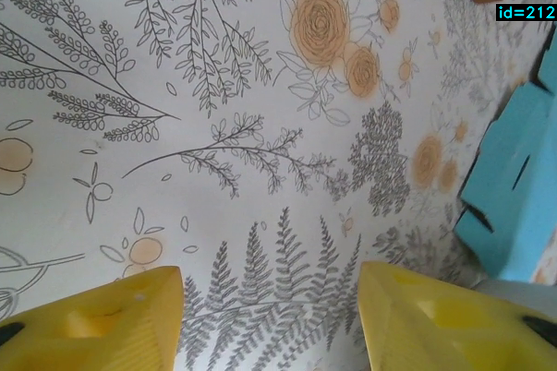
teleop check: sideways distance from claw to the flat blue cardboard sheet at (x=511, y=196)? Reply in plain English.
It comes to 9.1 inches to the right.
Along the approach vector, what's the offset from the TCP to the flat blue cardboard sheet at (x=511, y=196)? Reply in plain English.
Something like 8.5 inches.
